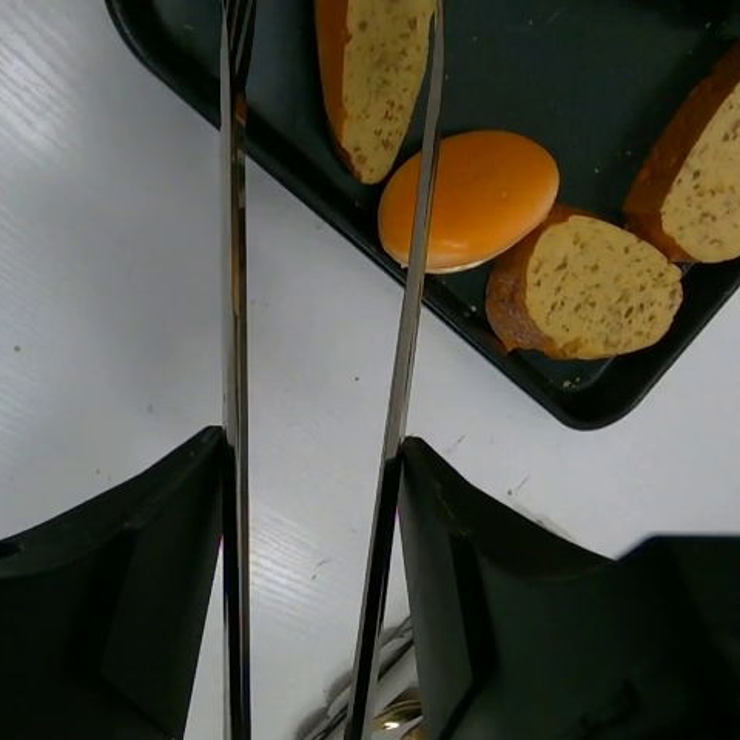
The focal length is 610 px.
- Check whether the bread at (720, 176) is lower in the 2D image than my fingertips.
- No.
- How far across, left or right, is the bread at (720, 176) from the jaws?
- Right: 20.1 cm.
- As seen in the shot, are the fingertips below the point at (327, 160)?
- Yes.
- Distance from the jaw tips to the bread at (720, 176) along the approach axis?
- 19.2 cm.
